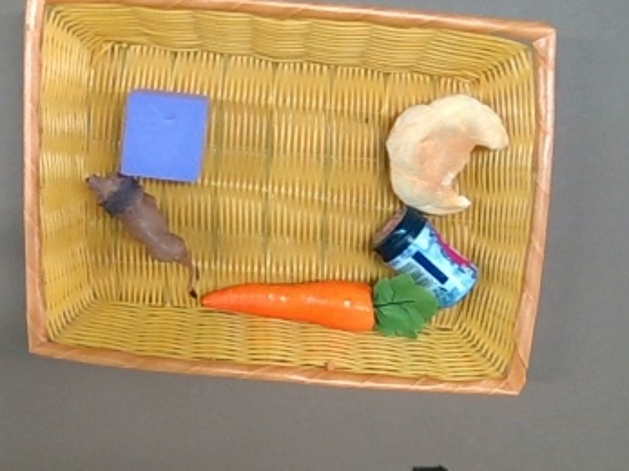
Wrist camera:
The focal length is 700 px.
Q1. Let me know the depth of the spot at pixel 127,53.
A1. 557mm.

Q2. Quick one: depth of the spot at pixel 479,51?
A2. 543mm.

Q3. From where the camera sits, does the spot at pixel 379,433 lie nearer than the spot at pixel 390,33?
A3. No.

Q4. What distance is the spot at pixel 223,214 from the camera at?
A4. 586mm.

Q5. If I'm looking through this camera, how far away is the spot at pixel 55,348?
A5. 528mm.

